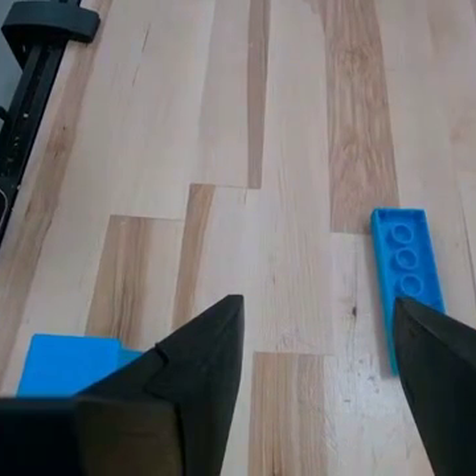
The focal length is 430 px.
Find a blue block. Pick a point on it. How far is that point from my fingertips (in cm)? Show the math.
Where the fingertips would meet: pixel (321, 312), depth ~ 10.9 cm
Blue block: pixel (406, 270), depth ~ 24.6 cm
Ahead = object depth - fingertip depth = 24.6 - 10.9 = 13.7 cm
Right of the fingertips ~ 6.2 cm
Down from the fingertips ~ -0.1 cm
Total distance = sqrt(ahead**2 + right**2 + down**2) = sqrt(13.7**2 + 6.2**2 + (-0.1)**2) = 15.0 cm
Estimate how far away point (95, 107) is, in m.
0.282
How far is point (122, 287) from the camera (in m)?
0.234
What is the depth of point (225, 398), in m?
0.085
